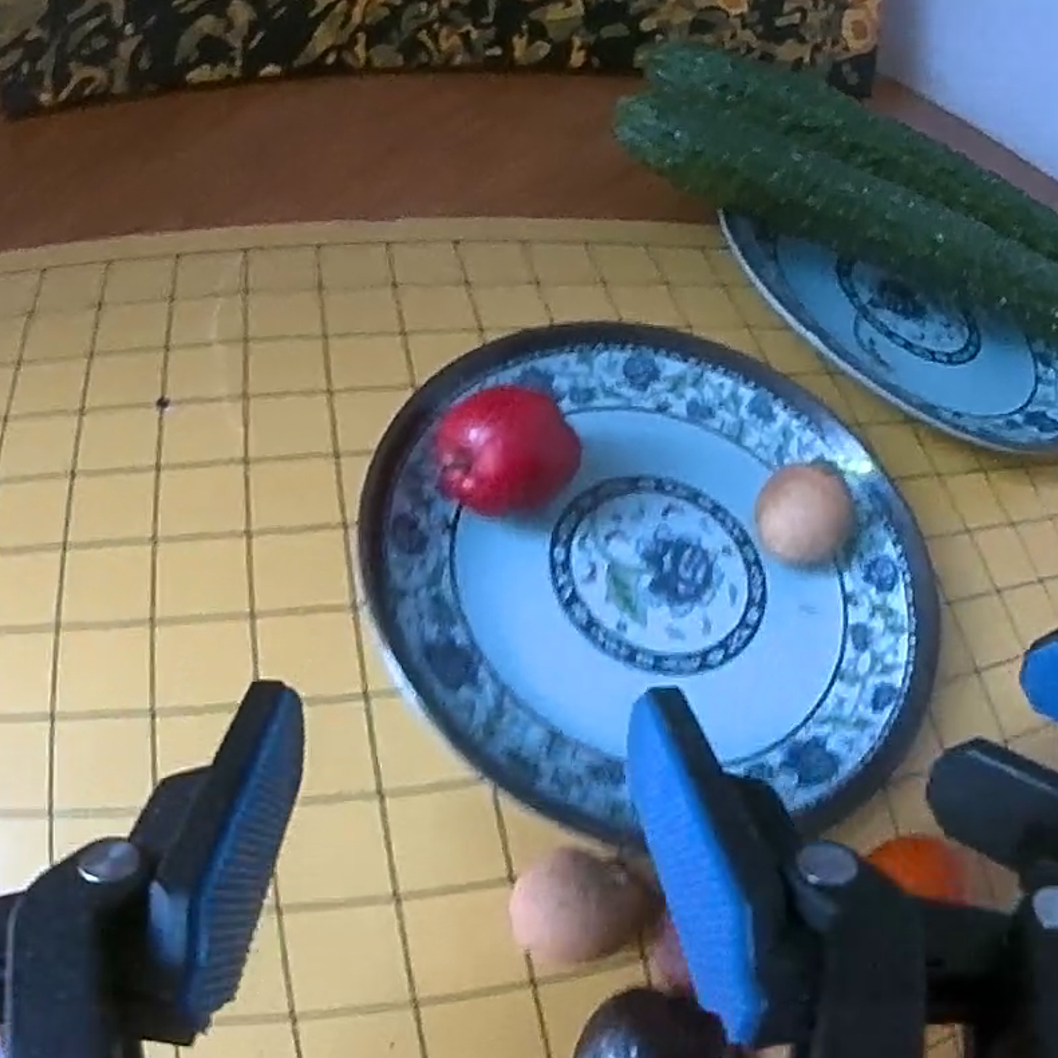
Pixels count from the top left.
If the arm is centered on the red fruit @ (505,445) and needs to be centered on the tan round fruit @ (802,512), does it move left or right in the camera view?
=> Right.
If the tan round fruit @ (802,512) were turned to face toward the red fruit @ (505,445), which way would it face in the image, right or left?
=> Left.
